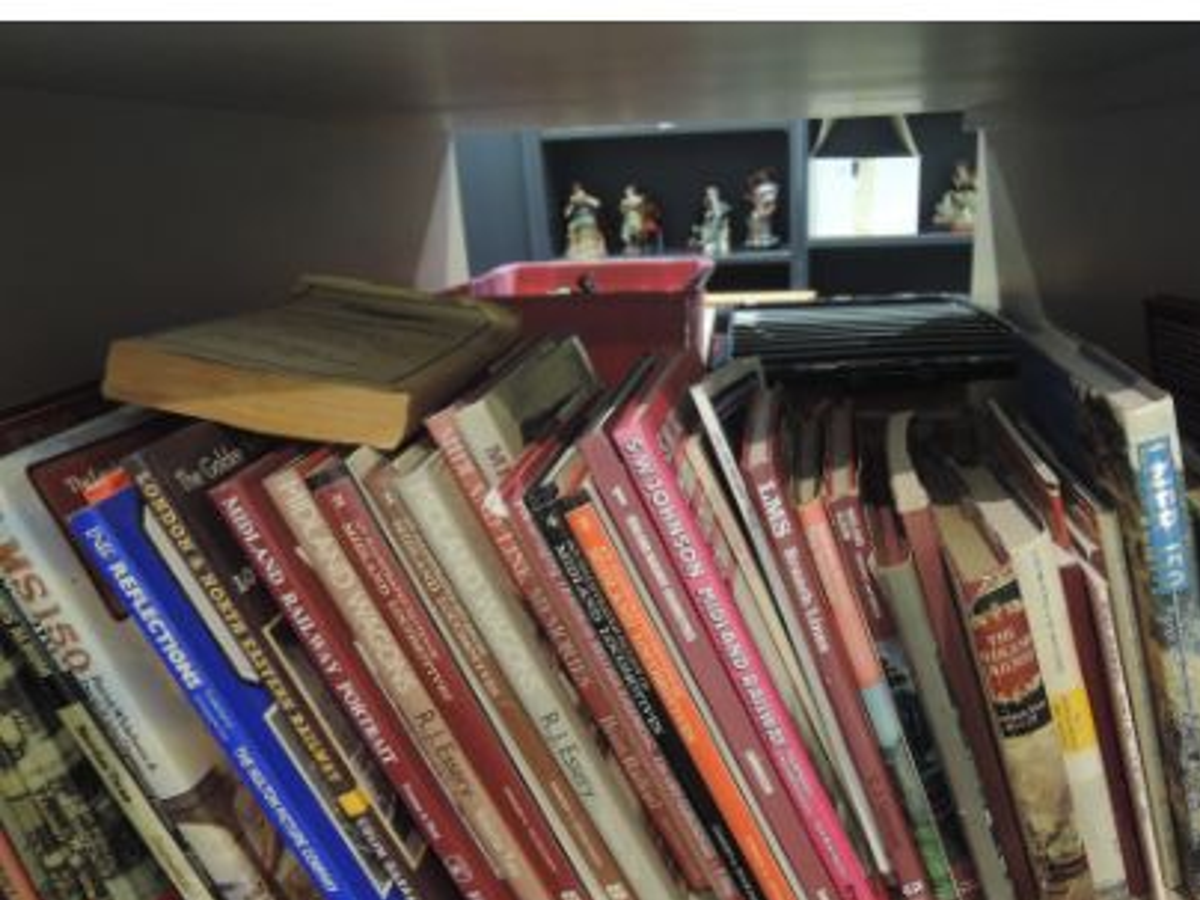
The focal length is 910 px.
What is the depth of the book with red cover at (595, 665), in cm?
49.6
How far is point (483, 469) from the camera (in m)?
0.49
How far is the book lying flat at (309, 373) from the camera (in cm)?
48.4
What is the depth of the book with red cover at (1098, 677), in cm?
50.2
